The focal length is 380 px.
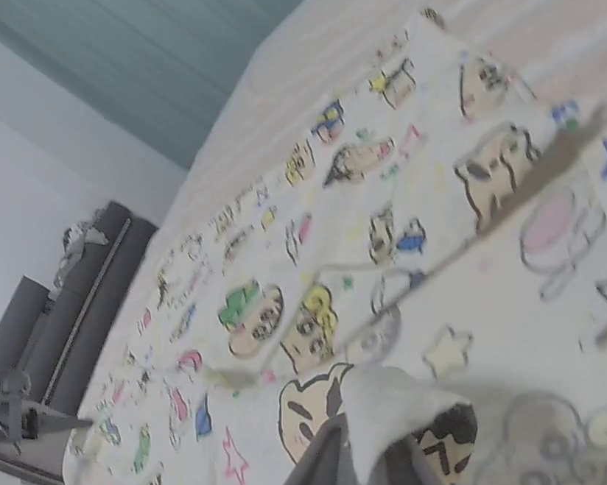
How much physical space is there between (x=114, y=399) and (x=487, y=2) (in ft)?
1.867

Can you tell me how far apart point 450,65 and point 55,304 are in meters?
2.177

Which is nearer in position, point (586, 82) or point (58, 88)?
point (586, 82)

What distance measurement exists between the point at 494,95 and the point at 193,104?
221.5 centimetres

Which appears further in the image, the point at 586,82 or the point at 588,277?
the point at 586,82

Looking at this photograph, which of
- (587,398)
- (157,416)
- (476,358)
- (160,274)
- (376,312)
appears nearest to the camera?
(587,398)

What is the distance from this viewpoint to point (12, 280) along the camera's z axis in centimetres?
191.1

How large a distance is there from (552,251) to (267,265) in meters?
0.222

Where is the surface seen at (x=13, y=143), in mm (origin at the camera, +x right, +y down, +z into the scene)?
(-1712, -541, 1910)

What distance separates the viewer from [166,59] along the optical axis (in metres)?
1.884

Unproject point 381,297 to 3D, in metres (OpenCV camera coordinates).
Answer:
(0.037, 0.027, 0.179)

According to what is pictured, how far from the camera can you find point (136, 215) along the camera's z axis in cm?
228.6

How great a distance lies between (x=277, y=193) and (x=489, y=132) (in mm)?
244

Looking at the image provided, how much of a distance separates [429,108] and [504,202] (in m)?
0.087

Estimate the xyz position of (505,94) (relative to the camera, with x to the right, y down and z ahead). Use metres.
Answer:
(0.103, -0.075, 0.168)

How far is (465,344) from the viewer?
137 millimetres

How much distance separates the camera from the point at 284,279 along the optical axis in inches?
10.78

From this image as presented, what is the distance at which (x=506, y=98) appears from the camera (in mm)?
167

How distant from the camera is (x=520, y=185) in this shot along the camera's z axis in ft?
0.438

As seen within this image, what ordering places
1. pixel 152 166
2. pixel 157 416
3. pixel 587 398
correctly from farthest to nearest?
pixel 152 166, pixel 157 416, pixel 587 398

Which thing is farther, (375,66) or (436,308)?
(375,66)

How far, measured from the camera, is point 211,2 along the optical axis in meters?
1.562

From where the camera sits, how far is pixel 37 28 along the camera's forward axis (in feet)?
5.777
